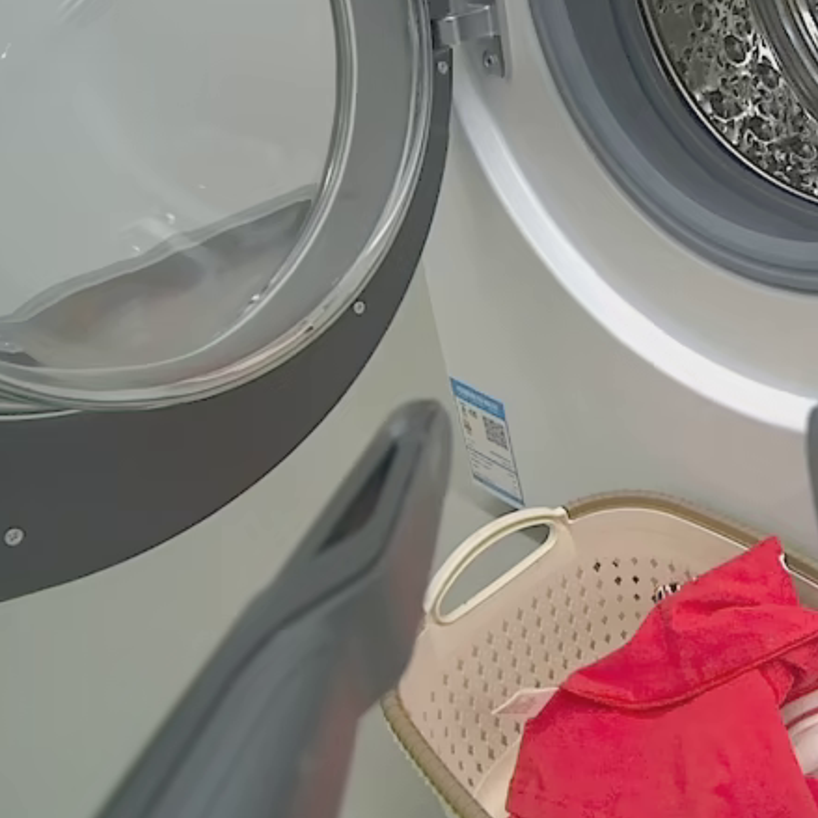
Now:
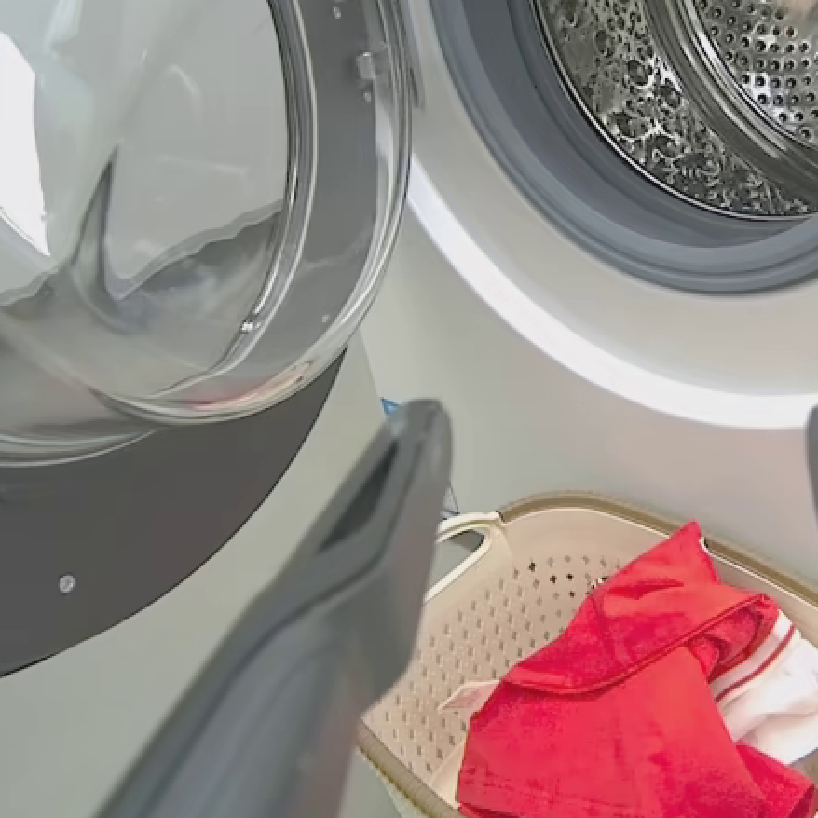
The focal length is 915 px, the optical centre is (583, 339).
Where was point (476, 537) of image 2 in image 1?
[543, 532]
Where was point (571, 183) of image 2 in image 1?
[661, 166]
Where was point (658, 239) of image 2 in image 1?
[754, 231]
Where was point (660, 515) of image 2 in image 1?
[739, 525]
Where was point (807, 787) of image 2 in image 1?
out of view
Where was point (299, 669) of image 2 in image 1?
on the gripper
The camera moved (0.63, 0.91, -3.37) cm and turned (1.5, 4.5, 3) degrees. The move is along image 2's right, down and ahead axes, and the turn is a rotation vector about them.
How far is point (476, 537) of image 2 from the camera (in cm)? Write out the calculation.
In image 1: (543, 532)
Lens distortion: small
Without the rotation = (543, 532) rotated by (-1.5, -4.5, -3) degrees = (481, 562)
Disparity in y = 562 − 537 = 25 px
Pixels from centre = 562 − 339 = 223 px
Depth = (focal length × move down − pixels from centre × move ahead) / disparity = (915 × 0.91 − 223 × (-3.37)) / 25 = (832.65 − (-751.51)) / 25 = 1584.16 / 25 = 63.4 cm
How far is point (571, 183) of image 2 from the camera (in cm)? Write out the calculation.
In image 1: (661, 166)
Lens distortion: small
Without the rotation = (661, 166) rotated by (-1.5, -4.5, -3) degrees = (580, 189)
Disparity in x = 580 − 571 = 9 px, too small to triangulate
Depth ≈ 55.9 cm
